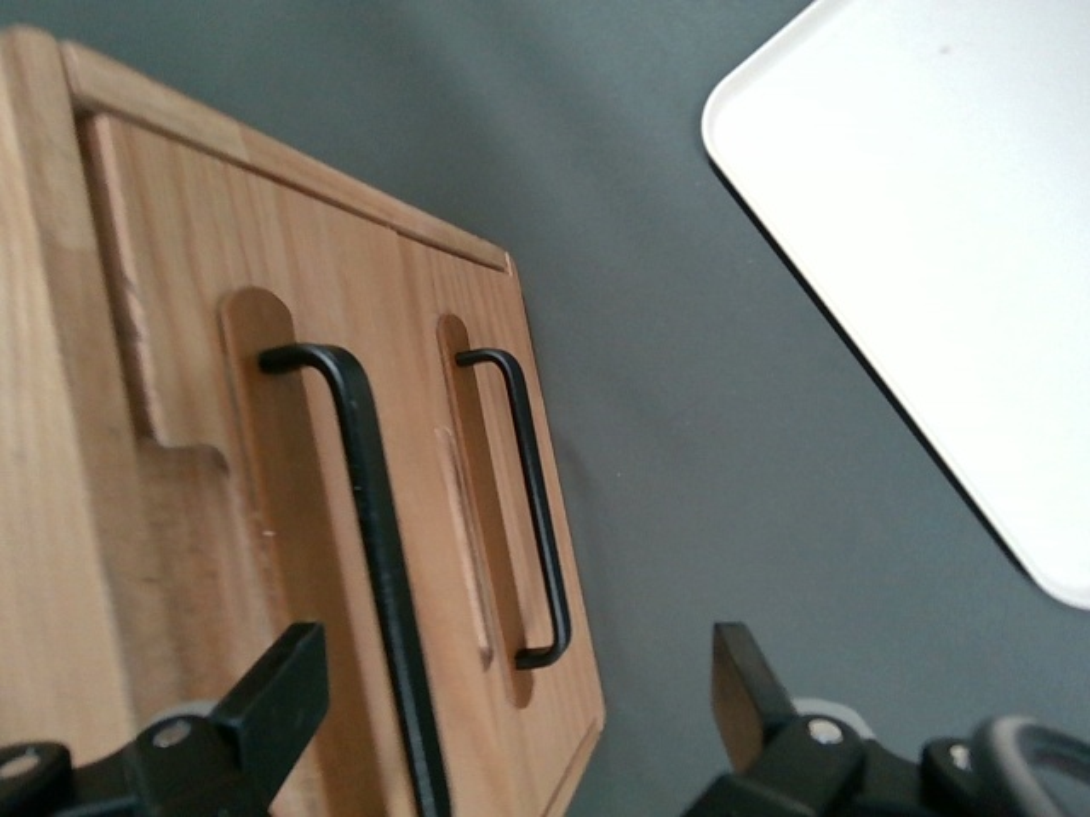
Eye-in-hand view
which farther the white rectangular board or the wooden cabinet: The white rectangular board
